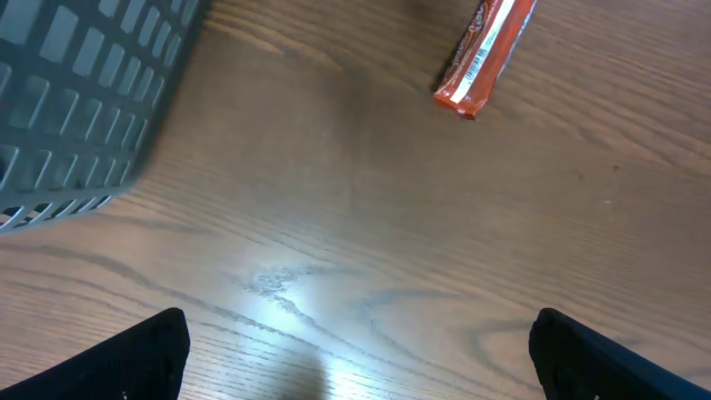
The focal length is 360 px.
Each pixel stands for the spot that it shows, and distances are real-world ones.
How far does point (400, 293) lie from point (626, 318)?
23.9cm

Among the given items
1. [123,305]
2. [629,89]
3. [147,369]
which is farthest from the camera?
[629,89]

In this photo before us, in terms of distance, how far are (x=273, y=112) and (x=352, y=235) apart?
0.140m

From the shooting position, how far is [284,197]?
13.68 inches

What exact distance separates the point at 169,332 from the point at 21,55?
0.152 meters

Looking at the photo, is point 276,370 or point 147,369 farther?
point 276,370

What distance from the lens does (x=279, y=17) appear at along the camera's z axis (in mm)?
343

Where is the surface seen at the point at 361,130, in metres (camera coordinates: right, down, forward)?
(0.004, -0.068, 0.350)

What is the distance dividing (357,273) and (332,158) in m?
0.115

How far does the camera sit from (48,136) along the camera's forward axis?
19.0 cm

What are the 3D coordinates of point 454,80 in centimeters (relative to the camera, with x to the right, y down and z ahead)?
(8.9, -11.0, 33.0)

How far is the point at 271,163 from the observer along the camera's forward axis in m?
0.346

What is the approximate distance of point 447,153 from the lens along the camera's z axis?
1.166 ft

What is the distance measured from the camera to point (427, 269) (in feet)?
1.171

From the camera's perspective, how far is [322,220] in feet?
1.148

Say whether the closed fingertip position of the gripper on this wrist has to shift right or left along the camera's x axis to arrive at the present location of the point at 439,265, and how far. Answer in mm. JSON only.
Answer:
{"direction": "right", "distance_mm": 82}

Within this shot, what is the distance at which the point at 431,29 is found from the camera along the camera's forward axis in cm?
35.2

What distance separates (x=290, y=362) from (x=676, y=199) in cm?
42.8

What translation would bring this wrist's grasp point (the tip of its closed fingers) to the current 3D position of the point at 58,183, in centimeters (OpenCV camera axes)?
(-17.9, -4.4, 11.9)

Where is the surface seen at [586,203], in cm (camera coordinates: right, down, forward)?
(23.3, 0.3, 36.5)

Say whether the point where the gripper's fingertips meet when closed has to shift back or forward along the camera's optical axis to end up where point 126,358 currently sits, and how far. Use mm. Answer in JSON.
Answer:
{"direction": "back", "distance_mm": 23}

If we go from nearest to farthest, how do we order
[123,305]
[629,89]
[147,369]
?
[147,369]
[123,305]
[629,89]

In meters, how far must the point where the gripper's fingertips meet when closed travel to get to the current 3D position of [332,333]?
0.276

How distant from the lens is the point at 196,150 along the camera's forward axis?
1.121ft

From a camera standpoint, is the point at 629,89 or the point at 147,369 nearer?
the point at 147,369

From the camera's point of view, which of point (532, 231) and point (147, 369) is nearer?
point (147, 369)

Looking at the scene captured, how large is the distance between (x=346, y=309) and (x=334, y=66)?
236 mm
